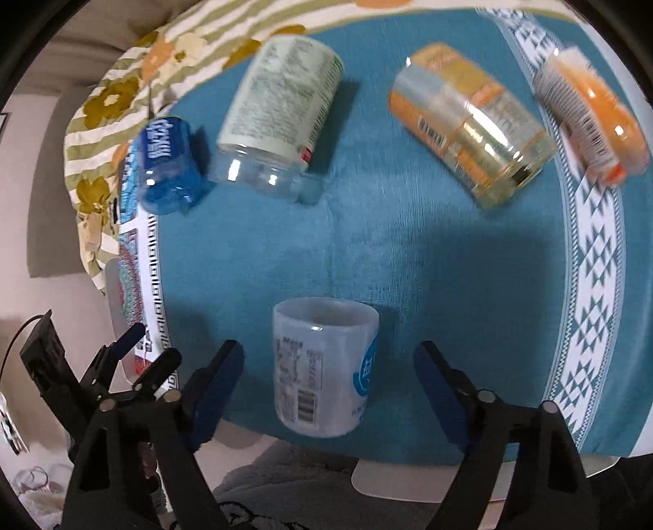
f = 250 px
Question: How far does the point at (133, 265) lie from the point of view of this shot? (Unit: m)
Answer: That's 0.289m.

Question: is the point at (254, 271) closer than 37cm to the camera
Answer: yes

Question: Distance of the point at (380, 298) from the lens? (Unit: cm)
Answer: The point at (380, 298) sits about 16.2cm away.

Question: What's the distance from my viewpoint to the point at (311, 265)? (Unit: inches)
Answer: Maybe 7.0in.

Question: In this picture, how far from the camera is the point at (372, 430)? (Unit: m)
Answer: The depth is 0.174m.

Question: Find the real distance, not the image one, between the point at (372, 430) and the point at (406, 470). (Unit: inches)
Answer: Approximately 2.2in.

